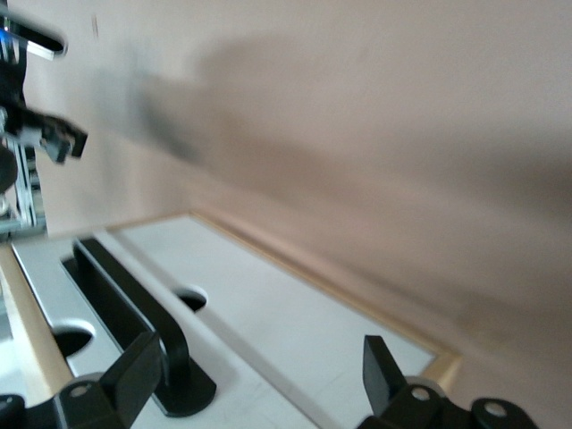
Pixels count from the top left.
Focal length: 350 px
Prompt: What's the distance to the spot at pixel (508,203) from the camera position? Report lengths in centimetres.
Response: 19cm.

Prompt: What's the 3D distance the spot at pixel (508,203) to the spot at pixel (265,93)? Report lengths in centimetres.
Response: 22cm.

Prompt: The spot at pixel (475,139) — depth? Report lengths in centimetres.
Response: 20cm.

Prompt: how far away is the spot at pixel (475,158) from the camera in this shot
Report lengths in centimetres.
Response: 20cm.

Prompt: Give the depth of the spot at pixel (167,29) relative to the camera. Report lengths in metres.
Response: 0.41m.

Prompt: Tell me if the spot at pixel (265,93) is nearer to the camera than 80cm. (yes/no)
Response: Yes.

